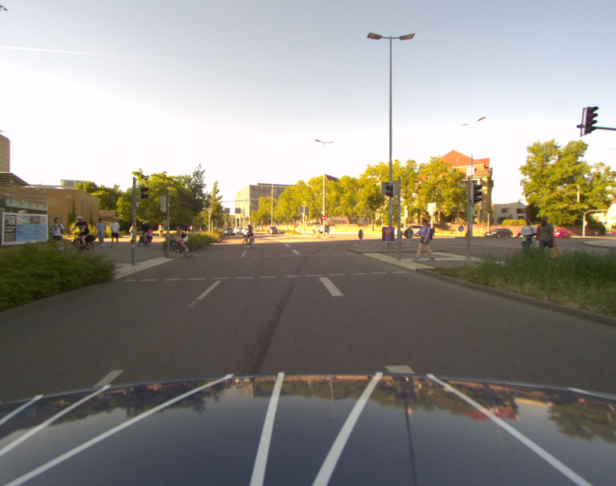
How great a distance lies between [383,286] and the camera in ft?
26.1

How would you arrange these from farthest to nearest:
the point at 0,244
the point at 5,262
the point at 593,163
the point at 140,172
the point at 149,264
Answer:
1. the point at 593,163
2. the point at 140,172
3. the point at 0,244
4. the point at 149,264
5. the point at 5,262

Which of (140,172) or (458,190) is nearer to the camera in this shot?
(140,172)

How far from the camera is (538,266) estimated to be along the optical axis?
7623mm

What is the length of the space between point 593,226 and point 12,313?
94.3 m

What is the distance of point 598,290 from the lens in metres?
7.01

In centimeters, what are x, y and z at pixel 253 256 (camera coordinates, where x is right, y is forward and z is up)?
(-311, 1583, -71)

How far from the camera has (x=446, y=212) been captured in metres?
69.3

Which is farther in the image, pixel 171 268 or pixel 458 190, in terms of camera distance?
pixel 458 190

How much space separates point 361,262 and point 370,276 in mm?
3344

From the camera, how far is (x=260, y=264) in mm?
12588

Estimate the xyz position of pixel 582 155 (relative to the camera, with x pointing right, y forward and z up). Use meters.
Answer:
(71.22, 82.37, 23.15)

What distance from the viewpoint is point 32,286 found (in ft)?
17.8

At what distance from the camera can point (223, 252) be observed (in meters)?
18.2

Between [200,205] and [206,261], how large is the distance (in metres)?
7.59

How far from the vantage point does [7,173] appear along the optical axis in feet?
147

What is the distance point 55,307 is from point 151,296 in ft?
6.17

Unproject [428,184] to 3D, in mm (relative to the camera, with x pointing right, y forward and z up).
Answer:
(26888, 68391, 13575)

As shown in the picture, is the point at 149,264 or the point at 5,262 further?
the point at 149,264

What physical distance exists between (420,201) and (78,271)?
72.7 m

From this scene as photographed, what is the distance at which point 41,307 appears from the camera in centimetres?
542

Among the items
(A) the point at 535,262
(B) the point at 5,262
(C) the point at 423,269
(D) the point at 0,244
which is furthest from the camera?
(D) the point at 0,244

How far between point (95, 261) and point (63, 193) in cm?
3626
